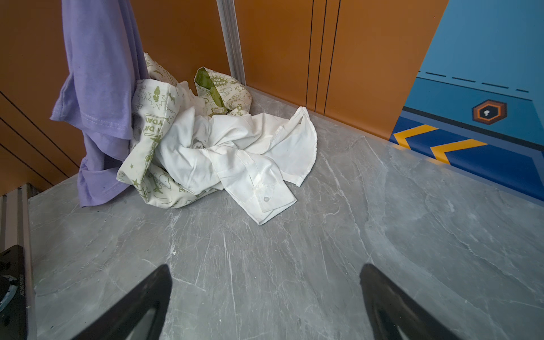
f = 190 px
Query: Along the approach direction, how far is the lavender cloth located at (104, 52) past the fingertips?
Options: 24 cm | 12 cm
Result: 24 cm
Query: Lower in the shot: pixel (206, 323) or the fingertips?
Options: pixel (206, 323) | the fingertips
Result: pixel (206, 323)
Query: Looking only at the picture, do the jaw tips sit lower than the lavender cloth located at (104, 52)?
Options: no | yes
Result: yes
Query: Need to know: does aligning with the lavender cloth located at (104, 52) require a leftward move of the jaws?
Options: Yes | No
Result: Yes
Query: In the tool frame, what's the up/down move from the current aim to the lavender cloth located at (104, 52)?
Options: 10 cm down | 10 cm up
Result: 10 cm up
